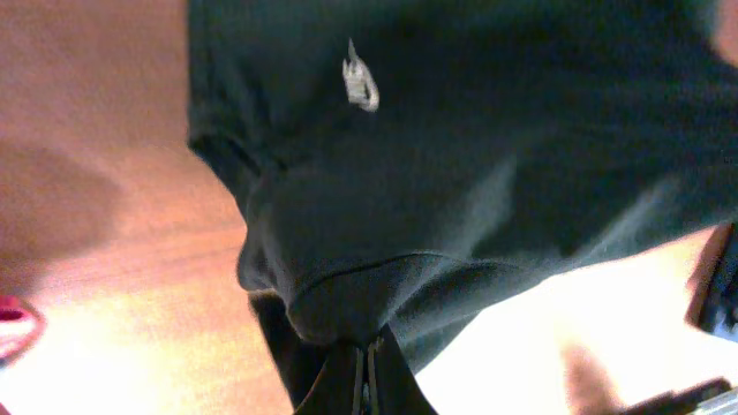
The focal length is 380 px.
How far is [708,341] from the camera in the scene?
53.2cm

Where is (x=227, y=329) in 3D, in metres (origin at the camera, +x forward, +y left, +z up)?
(0.302, 0.116, -0.098)

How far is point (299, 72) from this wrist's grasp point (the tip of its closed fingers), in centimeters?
22.5

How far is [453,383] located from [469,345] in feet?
0.15

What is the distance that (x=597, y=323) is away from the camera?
44.7 cm

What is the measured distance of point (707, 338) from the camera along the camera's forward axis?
20.83 inches

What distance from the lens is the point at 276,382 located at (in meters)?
0.33

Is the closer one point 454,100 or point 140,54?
point 140,54

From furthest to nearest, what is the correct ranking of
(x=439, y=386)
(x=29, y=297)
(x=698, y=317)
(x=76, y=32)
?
(x=698, y=317), (x=439, y=386), (x=29, y=297), (x=76, y=32)

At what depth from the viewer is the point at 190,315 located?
0.953ft

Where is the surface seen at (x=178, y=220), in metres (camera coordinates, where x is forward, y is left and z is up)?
(0.273, 0.141, -0.009)

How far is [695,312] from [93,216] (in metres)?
0.70

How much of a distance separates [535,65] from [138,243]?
338mm

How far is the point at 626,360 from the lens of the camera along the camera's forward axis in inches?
18.99

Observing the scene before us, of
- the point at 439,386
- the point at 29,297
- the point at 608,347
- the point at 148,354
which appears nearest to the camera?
the point at 29,297

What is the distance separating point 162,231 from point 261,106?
11.6 centimetres

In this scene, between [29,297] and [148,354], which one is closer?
[29,297]

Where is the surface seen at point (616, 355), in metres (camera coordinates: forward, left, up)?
(0.474, -0.315, -0.188)

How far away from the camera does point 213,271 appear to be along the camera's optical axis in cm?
28.9

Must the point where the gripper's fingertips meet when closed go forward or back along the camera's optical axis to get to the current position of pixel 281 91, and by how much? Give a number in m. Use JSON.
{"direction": "forward", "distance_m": 0.174}

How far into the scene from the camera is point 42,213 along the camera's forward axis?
24.5cm

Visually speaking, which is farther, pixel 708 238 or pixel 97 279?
pixel 708 238

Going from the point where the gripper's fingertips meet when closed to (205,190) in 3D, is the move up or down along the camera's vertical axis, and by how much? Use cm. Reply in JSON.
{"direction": "up", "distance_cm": 4.7}

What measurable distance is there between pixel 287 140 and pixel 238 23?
0.09m

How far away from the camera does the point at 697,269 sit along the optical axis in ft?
1.59

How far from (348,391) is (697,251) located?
1.954 ft

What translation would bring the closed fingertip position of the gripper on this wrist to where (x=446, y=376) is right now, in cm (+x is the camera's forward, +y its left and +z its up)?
(29.4, -8.1, -14.1)
